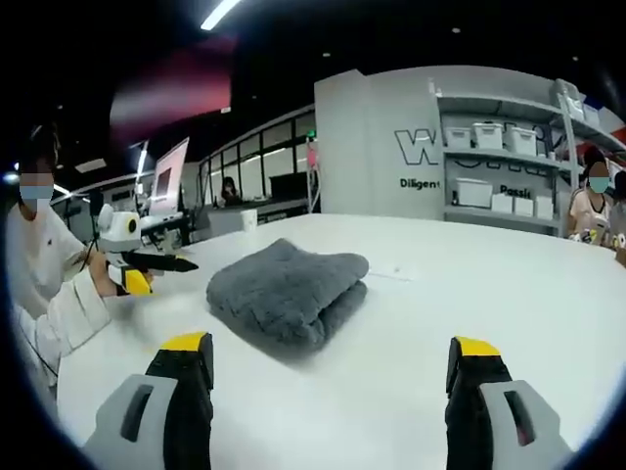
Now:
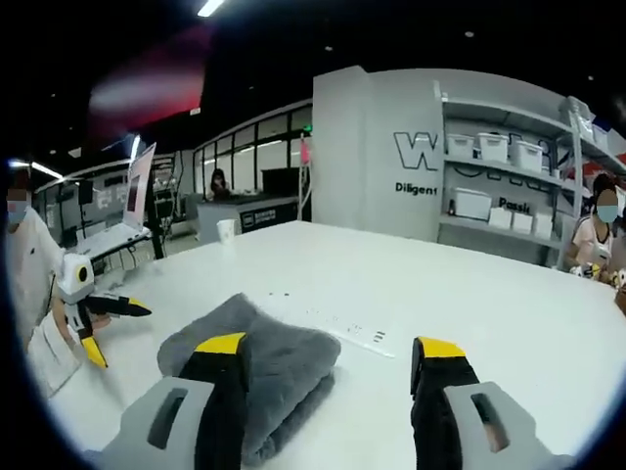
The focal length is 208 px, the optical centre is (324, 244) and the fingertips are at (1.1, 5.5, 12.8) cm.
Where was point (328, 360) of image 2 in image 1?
[360, 266]
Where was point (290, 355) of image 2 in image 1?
[329, 262]
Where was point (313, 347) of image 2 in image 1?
[347, 258]
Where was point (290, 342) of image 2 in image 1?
[327, 258]
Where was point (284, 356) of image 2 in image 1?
[324, 263]
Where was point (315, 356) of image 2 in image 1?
[350, 261]
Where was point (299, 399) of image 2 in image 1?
[343, 287]
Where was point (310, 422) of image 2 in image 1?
[351, 322]
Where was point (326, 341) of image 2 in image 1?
[357, 256]
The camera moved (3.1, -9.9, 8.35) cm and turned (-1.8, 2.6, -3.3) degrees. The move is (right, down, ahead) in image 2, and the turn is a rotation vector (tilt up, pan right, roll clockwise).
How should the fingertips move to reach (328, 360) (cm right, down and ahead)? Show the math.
Same point in image 1: (360, 266)
Lens distortion: too large to triangulate
Depth by eye ≈ 19.5 cm
Right of the camera ≈ 0.4 cm
Down from the camera ≈ 12.4 cm
Offset = (right, down, depth) - fingertips = (0.4, 12.4, 19.5) - (1.1, 5.5, 12.8) = (-0.7, 6.9, 6.7) cm
Between the fingers? no
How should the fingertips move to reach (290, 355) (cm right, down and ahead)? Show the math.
Same point in image 1: (329, 262)
Lens distortion: too large to triangulate
Depth by eye ≈ 18.8 cm
Right of the camera ≈ -3.5 cm
Down from the camera ≈ 11.4 cm
Offset = (right, down, depth) - fingertips = (-3.5, 11.4, 18.8) - (1.1, 5.5, 12.8) = (-4.6, 5.9, 6.0) cm
Between the fingers? no
